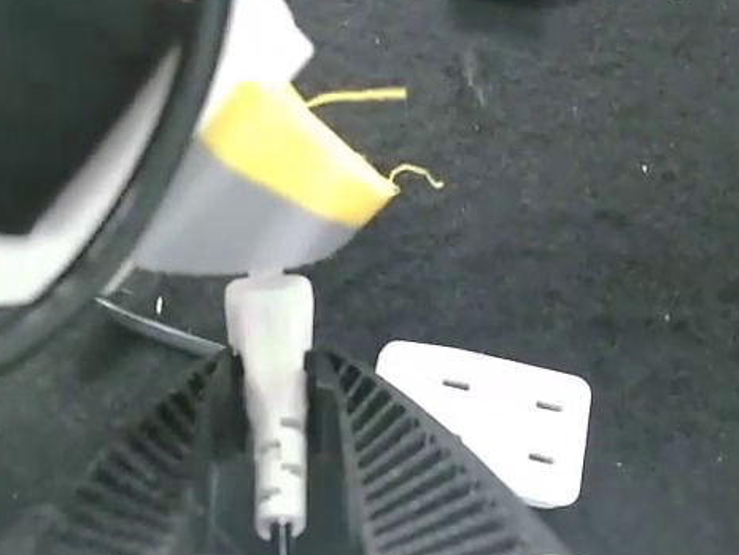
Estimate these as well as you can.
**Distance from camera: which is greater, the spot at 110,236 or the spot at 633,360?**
The more distant is the spot at 633,360.

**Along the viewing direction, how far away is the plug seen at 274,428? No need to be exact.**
Looks like 0.12 meters.

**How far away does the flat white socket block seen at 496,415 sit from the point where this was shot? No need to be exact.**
Estimated at 0.16 meters.

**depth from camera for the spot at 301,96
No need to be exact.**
Estimated at 0.21 meters.

